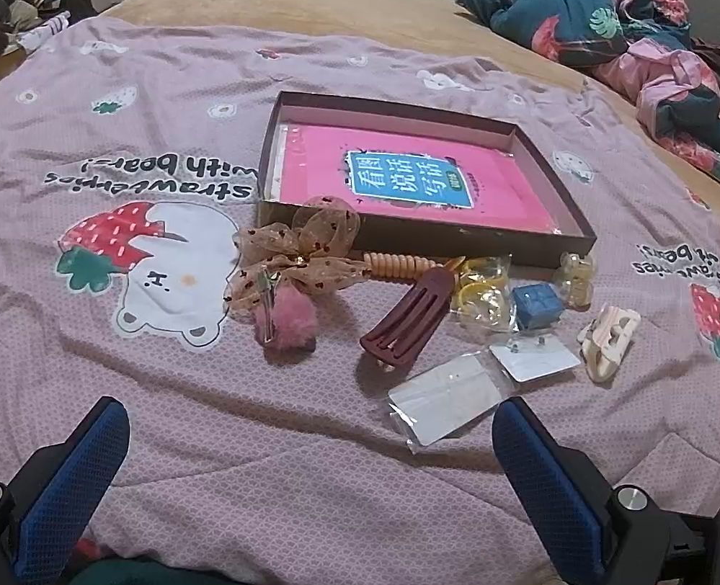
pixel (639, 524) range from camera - 6.1 centimetres
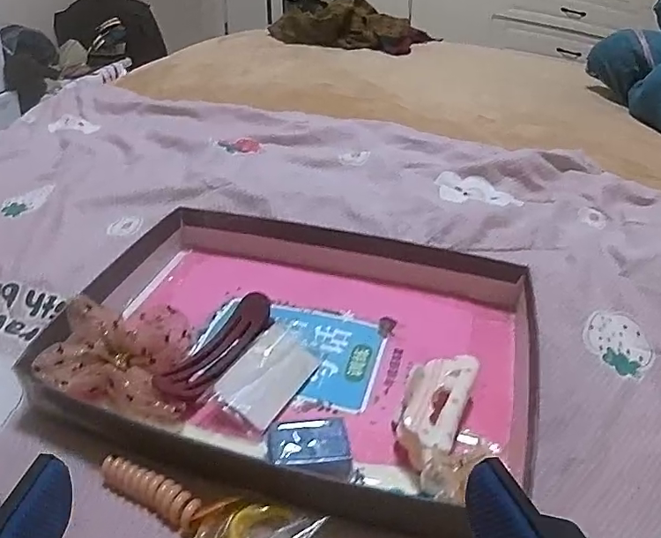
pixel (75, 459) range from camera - 27.6 centimetres
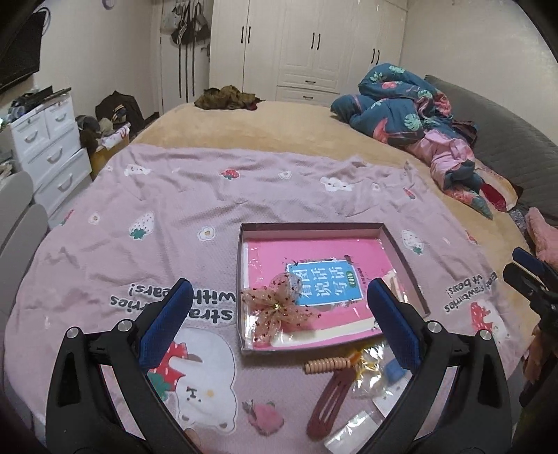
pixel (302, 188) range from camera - 53.2 centimetres
